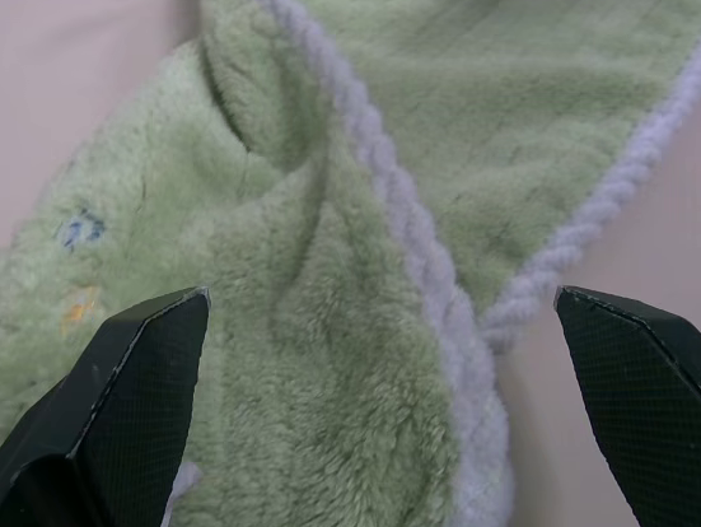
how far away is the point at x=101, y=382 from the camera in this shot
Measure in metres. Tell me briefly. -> Looks like 0.062m.
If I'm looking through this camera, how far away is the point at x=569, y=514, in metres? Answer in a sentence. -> I'd estimate 0.090m.
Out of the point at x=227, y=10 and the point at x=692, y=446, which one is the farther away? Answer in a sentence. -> I think the point at x=227, y=10.
